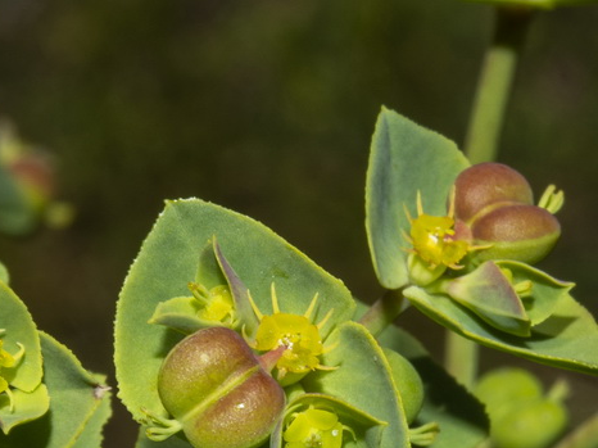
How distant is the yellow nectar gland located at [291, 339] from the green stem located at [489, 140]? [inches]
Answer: Measured point to point, the green stem located at [489, 140] and the yellow nectar gland located at [291, 339] are 0.9 in apart.
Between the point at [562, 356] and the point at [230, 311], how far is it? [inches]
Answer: The Euclidean distance from the point at [230, 311] to the point at [562, 356] measures 0.4 in.
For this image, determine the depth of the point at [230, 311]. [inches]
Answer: Looking through the camera, the point at [230, 311] is about 2.2 in away.
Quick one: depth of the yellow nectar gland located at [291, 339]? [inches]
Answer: The yellow nectar gland located at [291, 339] appears at a camera distance of 2.1 in.
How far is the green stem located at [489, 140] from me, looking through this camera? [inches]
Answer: The range from the camera to the green stem located at [489, 140] is 2.9 in.
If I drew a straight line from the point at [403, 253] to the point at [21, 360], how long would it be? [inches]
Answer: Measured in 3D, the distance from the point at [403, 253] to the point at [21, 360] is 0.5 in.
